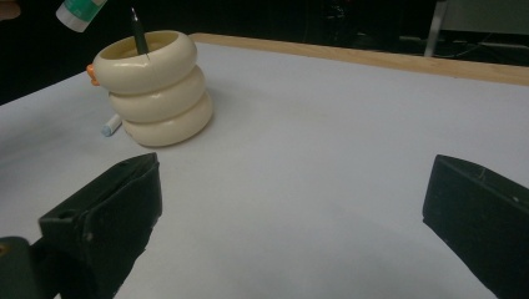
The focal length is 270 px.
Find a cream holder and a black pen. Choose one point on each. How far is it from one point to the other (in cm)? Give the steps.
Cream holder: pixel (152, 82), depth ≈ 24.8 cm
Black pen: pixel (142, 41), depth ≈ 28.6 cm
Gap in the image plane ≈ 5.9 cm
Depth gap = 28.6 - 24.8 = 3.8 cm
Total distance = sqrt(gap in the image plane^2 + depth gap^2) = sqrt(5.9^2 + 3.8^2) = 7.0 cm
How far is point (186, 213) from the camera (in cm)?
22.3
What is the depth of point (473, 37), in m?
1.676
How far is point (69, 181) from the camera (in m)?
0.276
